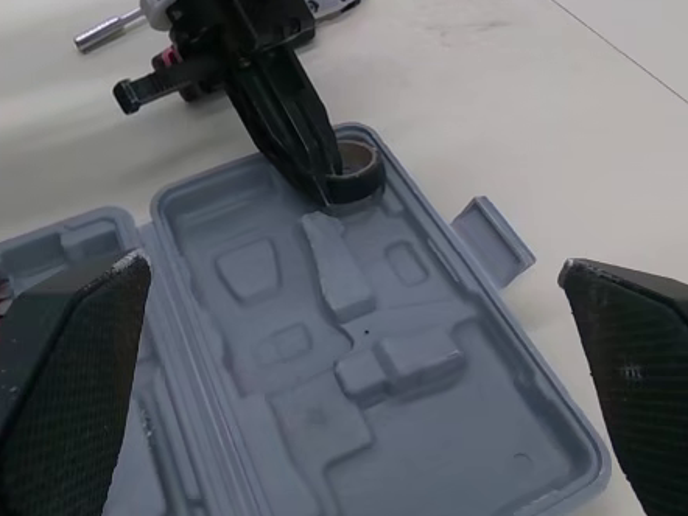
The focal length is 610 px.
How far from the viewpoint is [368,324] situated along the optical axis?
254 millimetres

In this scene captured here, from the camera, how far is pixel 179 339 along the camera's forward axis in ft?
0.802

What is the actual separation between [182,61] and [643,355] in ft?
0.808

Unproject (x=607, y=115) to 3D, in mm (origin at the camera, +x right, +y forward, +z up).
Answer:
(144, 334, 78)

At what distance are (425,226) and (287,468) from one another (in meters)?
0.121

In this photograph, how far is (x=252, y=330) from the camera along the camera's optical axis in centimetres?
25.6

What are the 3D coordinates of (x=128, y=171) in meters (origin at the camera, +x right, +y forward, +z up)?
(-0.115, 0.316, 0.046)

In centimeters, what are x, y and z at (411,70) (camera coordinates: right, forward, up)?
(4.0, 35.7, 11.1)

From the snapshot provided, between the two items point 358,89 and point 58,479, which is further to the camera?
point 358,89

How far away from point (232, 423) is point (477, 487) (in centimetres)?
9.1

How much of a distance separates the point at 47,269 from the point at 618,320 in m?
0.256

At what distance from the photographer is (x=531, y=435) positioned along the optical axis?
0.230 m

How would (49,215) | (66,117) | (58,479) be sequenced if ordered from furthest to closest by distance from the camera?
1. (66,117)
2. (49,215)
3. (58,479)

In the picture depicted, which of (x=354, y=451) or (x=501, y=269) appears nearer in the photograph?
(x=354, y=451)

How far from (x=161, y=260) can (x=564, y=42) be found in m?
0.274

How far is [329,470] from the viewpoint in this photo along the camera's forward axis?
22.3 centimetres

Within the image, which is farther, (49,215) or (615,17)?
(615,17)

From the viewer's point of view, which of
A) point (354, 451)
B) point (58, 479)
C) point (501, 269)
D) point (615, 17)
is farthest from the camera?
point (615, 17)

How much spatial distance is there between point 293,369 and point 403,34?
235 millimetres

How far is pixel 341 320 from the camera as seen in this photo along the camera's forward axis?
10.07 inches

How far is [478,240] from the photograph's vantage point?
26.5cm

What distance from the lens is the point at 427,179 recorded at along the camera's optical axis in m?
0.307

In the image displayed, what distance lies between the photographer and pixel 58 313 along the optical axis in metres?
0.071
